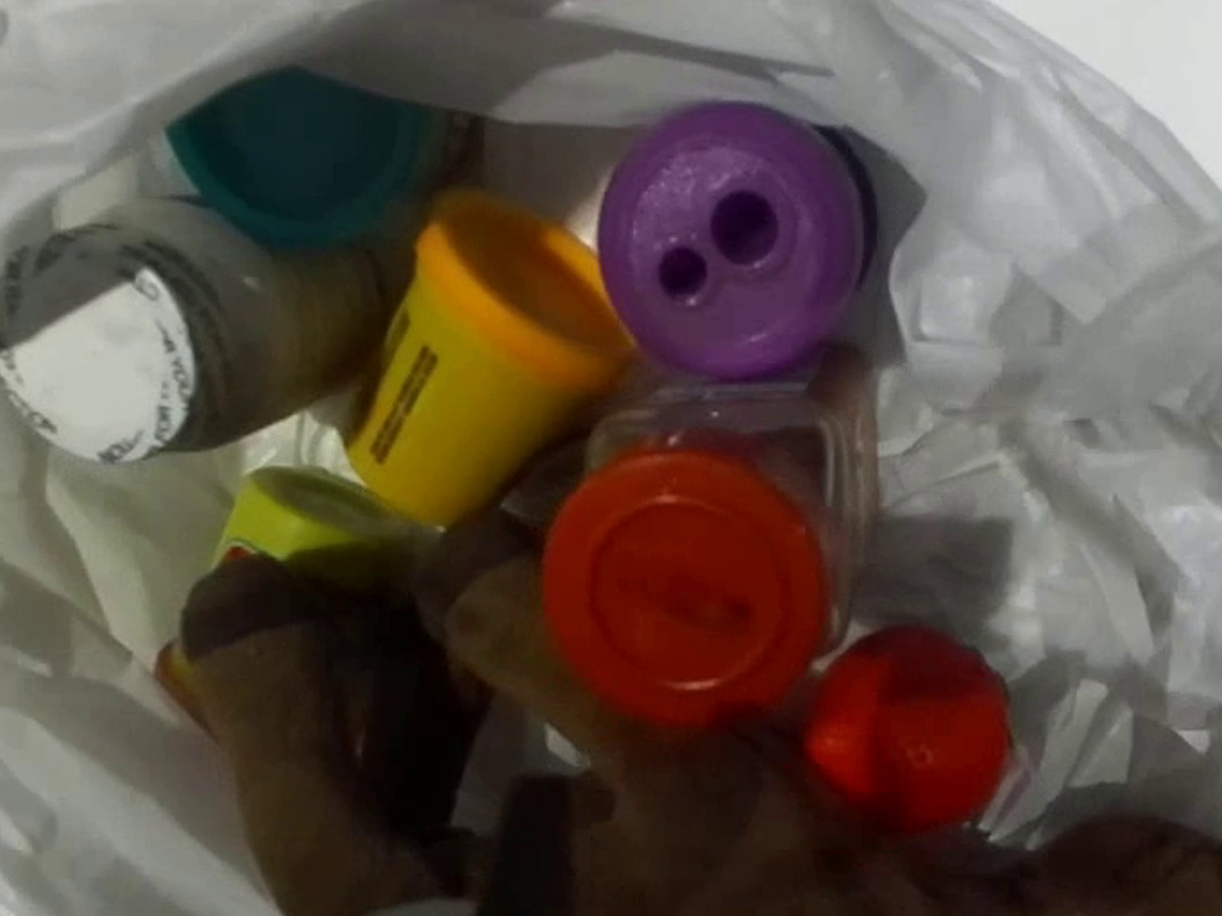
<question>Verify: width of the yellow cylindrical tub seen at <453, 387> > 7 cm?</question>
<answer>No.</answer>
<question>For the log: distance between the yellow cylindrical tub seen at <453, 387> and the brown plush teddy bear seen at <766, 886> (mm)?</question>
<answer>114 mm.</answer>
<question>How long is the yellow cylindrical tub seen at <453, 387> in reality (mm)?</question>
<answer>66 mm.</answer>
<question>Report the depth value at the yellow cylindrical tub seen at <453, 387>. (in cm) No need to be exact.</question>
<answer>26 cm.</answer>
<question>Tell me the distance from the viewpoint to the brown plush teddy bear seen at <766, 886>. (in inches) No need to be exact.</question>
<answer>10 in.</answer>
